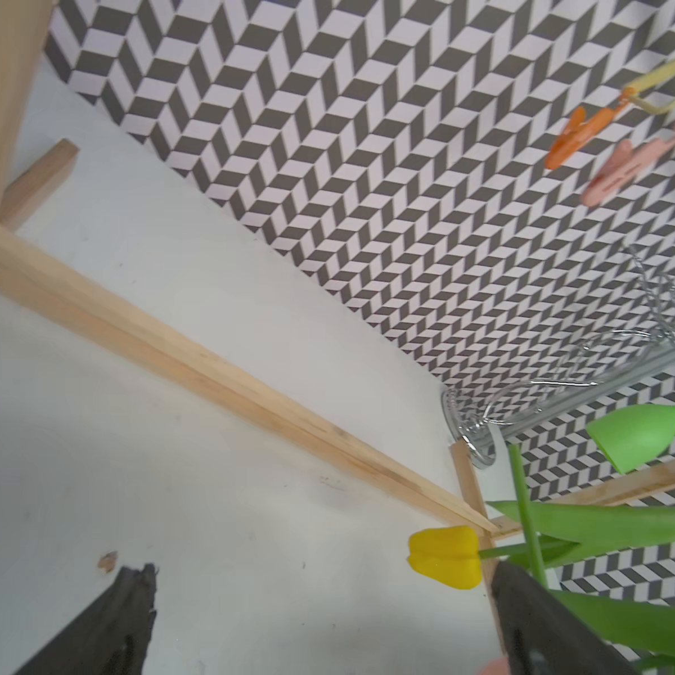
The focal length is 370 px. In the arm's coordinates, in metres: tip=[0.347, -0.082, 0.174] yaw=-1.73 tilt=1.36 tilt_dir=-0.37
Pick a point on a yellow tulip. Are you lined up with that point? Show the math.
Yellow tulip: pixel (445, 554)
Going straight down, the gripper lands at: (67, 670)
Offset right in the picture ≈ 0.163 m
Offset up in the picture ≈ 0.059 m
Picture right, in the arm's axes = (cos(yaw), sin(yaw)) = (cos(-1.73), sin(-1.73)) = (-0.159, -0.987)
Picture up, in the arm's axes = (-sin(yaw), cos(yaw)) = (0.987, -0.159)
Move = offset right · picture right + offset up · picture up = 0.163 · (-0.159, -0.987) + 0.059 · (0.987, -0.159) = (0.032, -0.170) m
Goal = tip + move = (0.347, -0.082) + (0.032, -0.170) = (0.379, -0.252) m
Distance to move = √(0.032² + (-0.170)²) = 0.173 m
Lined up (within 0.02 m)? 0.173 ≥ 0.02, so no
